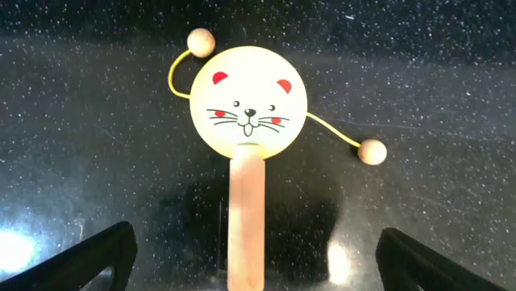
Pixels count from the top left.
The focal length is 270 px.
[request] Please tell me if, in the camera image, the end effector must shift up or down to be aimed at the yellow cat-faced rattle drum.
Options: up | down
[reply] up
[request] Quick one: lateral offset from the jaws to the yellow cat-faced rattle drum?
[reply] 5 millimetres to the left.
